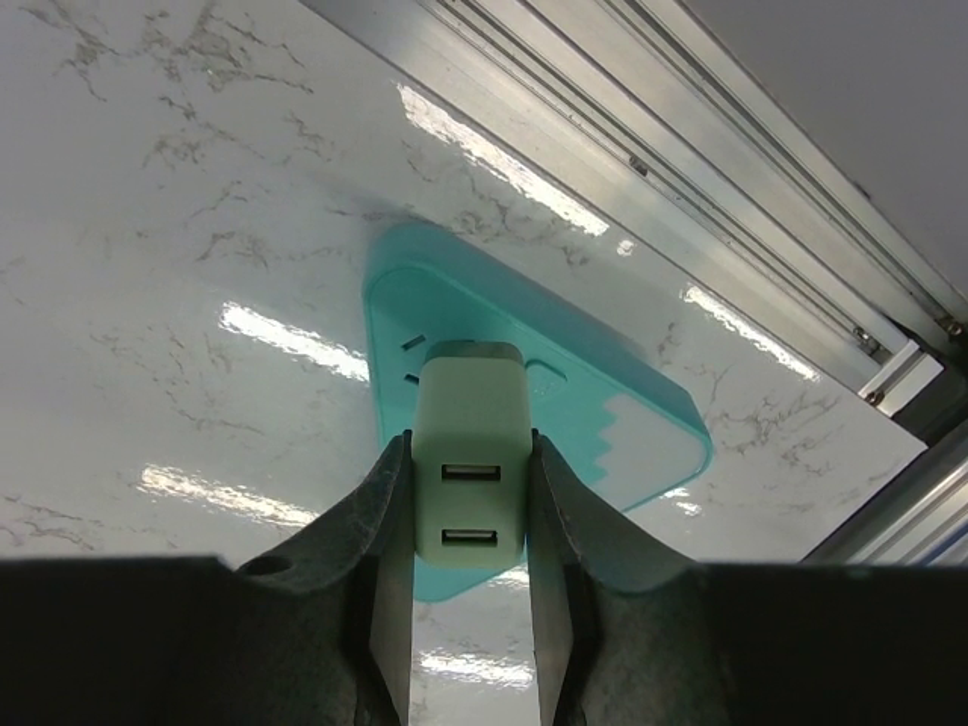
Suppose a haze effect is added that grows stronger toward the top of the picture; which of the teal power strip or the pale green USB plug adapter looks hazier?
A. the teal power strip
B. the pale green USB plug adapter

A.

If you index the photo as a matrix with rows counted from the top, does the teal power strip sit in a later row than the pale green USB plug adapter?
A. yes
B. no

B.

